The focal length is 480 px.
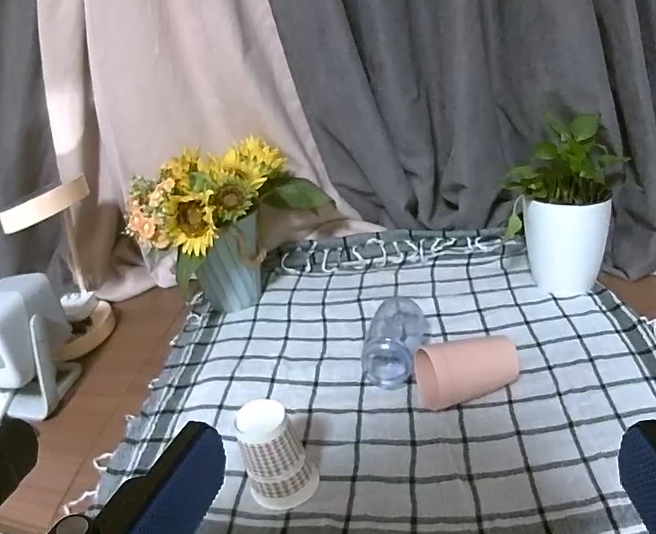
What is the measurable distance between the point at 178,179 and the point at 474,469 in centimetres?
55.9

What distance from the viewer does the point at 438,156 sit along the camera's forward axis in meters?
0.810

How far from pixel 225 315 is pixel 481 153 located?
1.677 ft

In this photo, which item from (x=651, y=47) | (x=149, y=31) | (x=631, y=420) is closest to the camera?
(x=631, y=420)

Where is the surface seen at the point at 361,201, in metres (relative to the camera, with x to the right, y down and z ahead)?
(0.063, -0.125, 0.924)

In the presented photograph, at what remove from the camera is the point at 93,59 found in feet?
2.544

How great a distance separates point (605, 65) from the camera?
2.025 ft

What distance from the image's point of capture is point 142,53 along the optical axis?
30.17 inches

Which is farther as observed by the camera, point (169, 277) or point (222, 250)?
point (169, 277)

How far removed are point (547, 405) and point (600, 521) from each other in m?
0.168

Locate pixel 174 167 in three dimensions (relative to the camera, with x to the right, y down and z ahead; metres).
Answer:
(-0.241, -0.152, 0.716)

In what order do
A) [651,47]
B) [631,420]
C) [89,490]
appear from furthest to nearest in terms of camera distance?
1. [651,47]
2. [89,490]
3. [631,420]

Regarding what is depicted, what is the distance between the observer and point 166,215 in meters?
0.676

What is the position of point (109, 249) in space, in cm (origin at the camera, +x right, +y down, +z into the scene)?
(-48.7, -4.1, 99.7)

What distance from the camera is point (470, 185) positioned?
79.0cm

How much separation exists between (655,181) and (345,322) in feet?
1.736

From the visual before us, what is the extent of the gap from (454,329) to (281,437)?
33.4 cm

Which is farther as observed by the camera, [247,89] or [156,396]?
[247,89]

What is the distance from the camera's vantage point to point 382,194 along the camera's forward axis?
0.868 m

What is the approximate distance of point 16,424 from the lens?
137 mm

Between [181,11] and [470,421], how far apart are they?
2.591ft

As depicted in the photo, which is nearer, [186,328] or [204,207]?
[204,207]

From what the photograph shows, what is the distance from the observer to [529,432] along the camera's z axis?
0.454 meters
